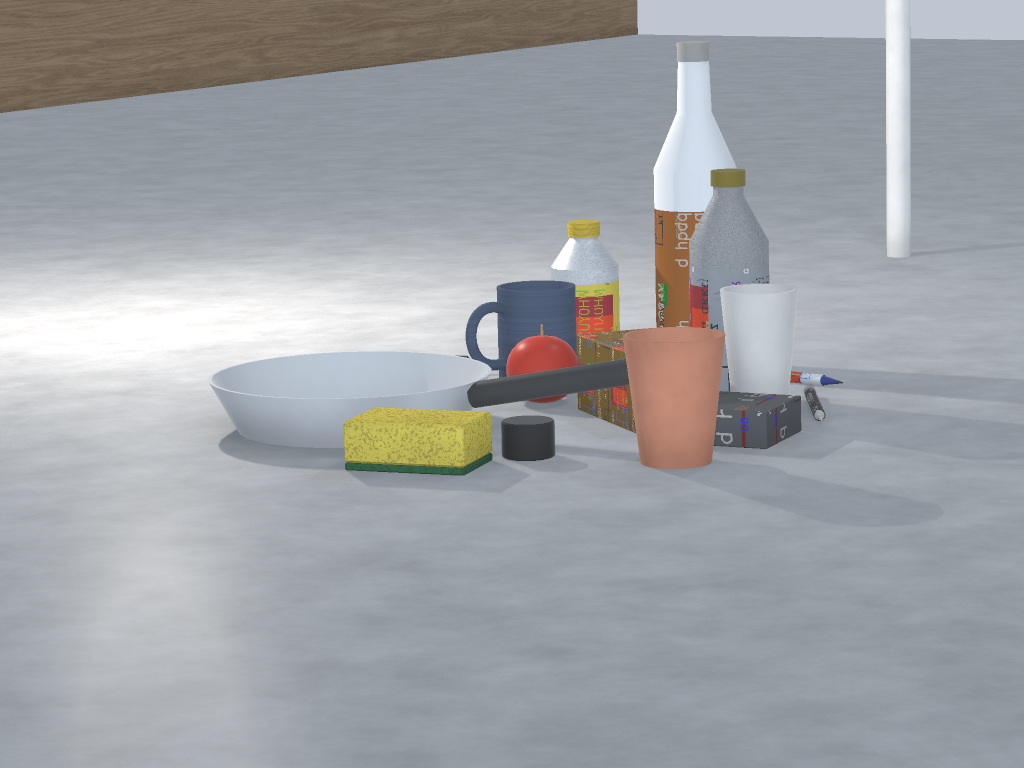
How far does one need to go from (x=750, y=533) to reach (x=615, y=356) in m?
0.43

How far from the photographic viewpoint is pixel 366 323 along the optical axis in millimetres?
3217

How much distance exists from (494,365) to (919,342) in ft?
1.50

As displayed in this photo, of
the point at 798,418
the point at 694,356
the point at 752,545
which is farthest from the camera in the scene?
the point at 798,418

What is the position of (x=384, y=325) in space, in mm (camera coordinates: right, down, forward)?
(-131, -60, 3200)

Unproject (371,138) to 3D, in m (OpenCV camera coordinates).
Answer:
(-0.236, -0.413, 5.248)

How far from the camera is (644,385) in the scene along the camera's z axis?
2424mm

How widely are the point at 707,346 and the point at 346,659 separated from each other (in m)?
0.61

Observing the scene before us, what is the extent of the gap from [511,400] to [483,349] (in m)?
0.46

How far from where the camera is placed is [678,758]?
5.475ft

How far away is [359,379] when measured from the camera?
274.7cm

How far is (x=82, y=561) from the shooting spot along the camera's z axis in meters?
2.17

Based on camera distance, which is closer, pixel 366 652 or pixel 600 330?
pixel 366 652

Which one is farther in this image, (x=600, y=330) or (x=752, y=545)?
(x=600, y=330)

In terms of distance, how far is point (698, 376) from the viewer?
2.42 metres

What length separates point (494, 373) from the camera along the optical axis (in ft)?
9.49

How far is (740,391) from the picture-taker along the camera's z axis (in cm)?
262.3
